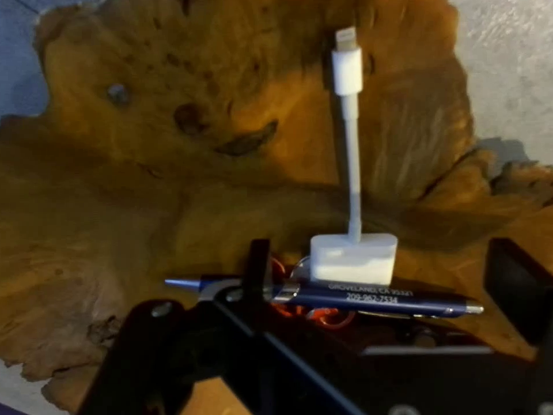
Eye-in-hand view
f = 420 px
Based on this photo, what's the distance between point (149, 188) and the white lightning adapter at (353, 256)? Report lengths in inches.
3.6 inches.
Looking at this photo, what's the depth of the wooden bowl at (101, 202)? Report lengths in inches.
6.7 inches.
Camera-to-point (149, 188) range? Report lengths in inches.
6.8 inches.
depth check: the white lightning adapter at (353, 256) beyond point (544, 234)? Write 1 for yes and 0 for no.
1
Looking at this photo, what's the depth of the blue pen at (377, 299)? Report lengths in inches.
7.3 inches.
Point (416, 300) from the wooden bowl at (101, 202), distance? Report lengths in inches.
5.5 inches.
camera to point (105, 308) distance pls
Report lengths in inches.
7.2 inches.
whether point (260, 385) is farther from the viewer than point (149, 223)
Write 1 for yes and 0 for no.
0
